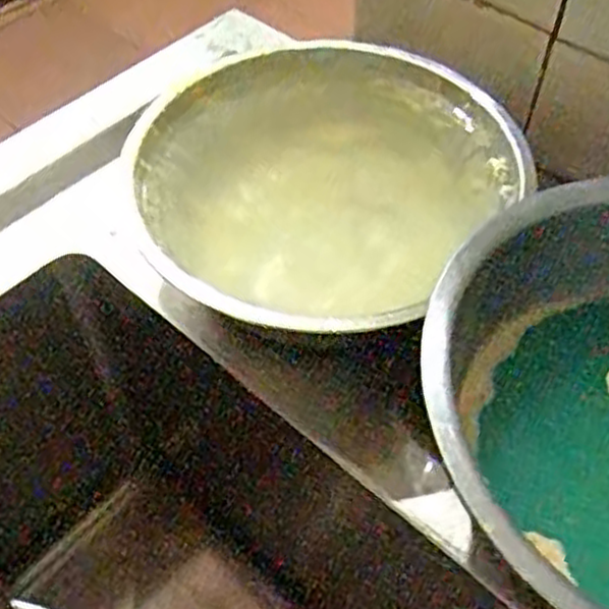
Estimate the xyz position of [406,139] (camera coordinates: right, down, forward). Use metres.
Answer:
(0.060, -0.097, 0.459)

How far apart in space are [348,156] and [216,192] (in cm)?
8.3

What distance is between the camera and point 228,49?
1.869 feet

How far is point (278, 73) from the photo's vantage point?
488 mm

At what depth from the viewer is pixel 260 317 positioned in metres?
0.357

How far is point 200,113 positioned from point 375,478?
23.6 centimetres

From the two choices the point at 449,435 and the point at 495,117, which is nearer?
the point at 449,435

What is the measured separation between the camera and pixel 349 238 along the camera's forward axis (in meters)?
0.437

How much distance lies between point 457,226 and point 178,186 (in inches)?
6.14

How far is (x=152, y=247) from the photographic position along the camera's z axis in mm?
381

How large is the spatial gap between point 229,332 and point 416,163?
14.4 centimetres

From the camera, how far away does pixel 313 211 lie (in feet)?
1.471

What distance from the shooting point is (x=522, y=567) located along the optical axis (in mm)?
269

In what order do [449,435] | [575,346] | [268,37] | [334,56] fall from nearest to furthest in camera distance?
[449,435] → [575,346] → [334,56] → [268,37]

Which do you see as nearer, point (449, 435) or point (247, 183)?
point (449, 435)

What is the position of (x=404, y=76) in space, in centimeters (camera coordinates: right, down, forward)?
(5.9, -13.5, 46.3)

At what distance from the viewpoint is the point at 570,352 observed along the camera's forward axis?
441 millimetres

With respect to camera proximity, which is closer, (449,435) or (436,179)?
(449,435)

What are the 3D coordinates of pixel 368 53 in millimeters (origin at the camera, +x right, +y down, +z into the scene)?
(38, -151, 469)

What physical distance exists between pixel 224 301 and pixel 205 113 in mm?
158

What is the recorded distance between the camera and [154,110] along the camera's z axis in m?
0.426

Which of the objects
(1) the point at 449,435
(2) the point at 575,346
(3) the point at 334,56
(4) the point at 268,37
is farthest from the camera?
(4) the point at 268,37

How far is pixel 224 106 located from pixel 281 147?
0.143 ft
